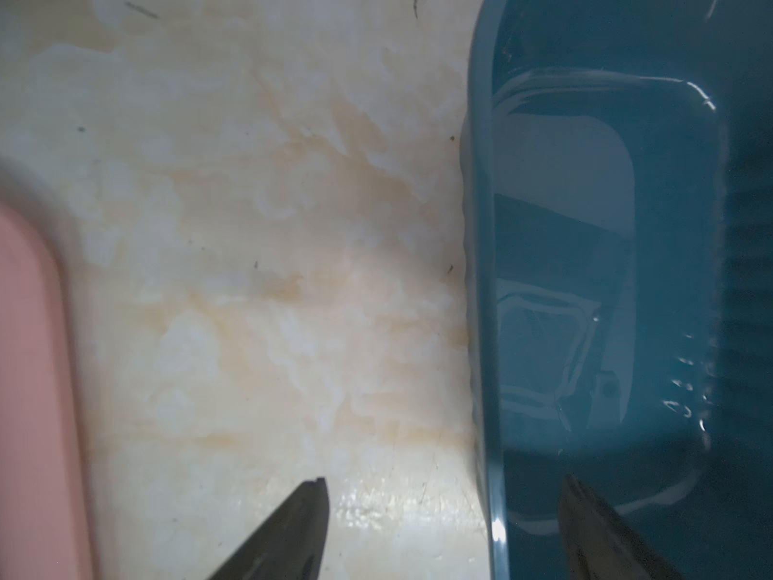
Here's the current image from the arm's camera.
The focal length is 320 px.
the pink tray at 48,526 up/down from approach axis (gripper frame)	5.0 centimeters down
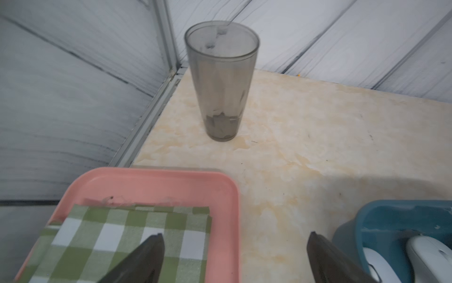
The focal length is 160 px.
the white mouse at 377,272 up/down from approach axis (gripper frame)	9.5 centimeters down
